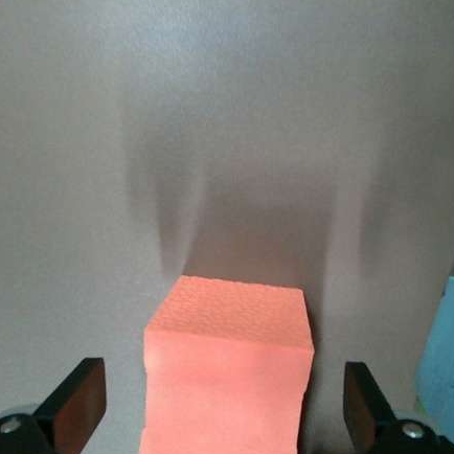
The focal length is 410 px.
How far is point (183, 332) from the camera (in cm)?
13.7
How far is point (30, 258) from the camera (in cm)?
19.7
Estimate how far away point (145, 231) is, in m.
0.19
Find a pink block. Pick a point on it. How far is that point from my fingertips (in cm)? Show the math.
Where the fingertips would meet: pixel (225, 382), depth ≈ 16.4 cm
Pink block: pixel (228, 345), depth ≈ 13.6 cm
Ahead = object depth - fingertip depth = 13.6 - 16.4 = -2.8 cm
Right of the fingertips ≈ 0.3 cm
Down from the fingertips ≈ -2.3 cm
Total distance = √(ahead² + right² + down²) = √((-2.8)² + 0.3² + (-2.3)²) = 3.6 cm
